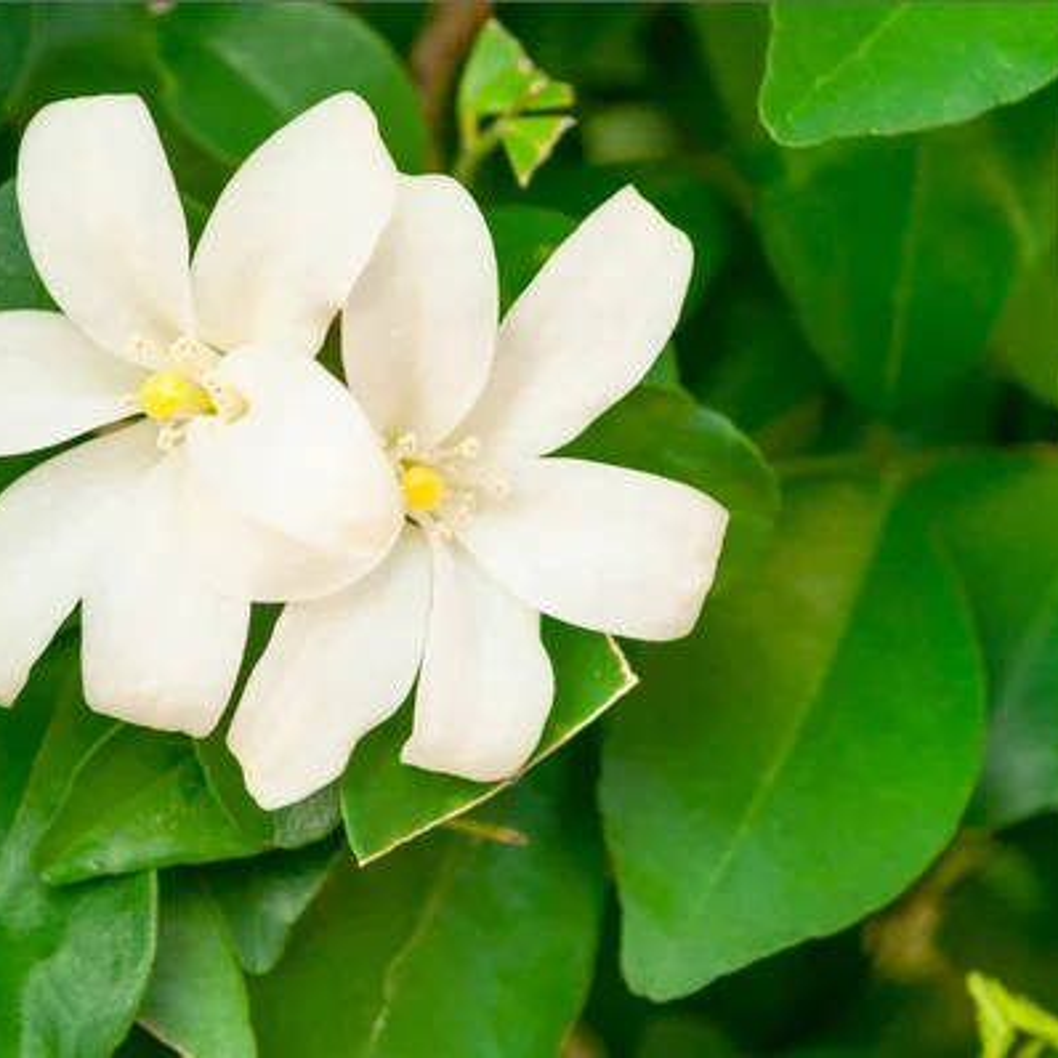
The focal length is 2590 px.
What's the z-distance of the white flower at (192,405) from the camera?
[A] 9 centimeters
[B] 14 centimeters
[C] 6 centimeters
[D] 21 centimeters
B

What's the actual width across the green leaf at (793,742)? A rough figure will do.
2 centimeters.

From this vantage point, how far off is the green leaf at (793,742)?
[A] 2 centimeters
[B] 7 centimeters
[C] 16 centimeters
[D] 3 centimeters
C

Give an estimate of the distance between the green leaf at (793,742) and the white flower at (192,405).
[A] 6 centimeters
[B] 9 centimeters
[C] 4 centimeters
C

